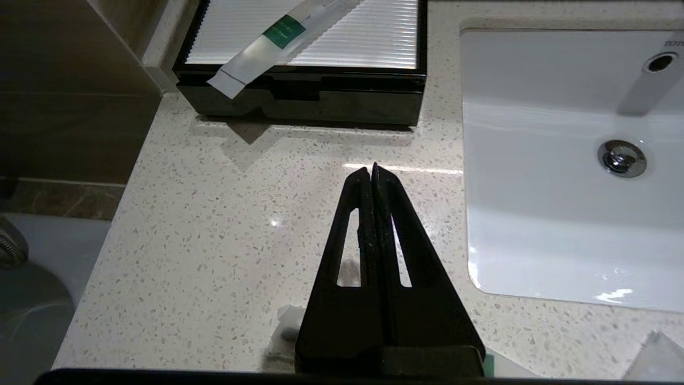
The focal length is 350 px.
What's the distance to pixel (80, 317) from the camera position?
Maybe 28.2cm.
Now determine: pixel (481, 147) or the box seen at (300, 102), which is farther from the camera?
Pixel (481, 147) sits farther back.
What's the camera's distance to pixel (146, 121)?
Approximately 42.5cm.
Which object lies further away from the lens, pixel (237, 280) or pixel (239, 124)?
Pixel (239, 124) is the farther one.
Estimate the camera's range to pixel (312, 183).
The depth is 31.4cm.
How far off is pixel (90, 25) from whoever took this picture?
Approximately 29.3cm.
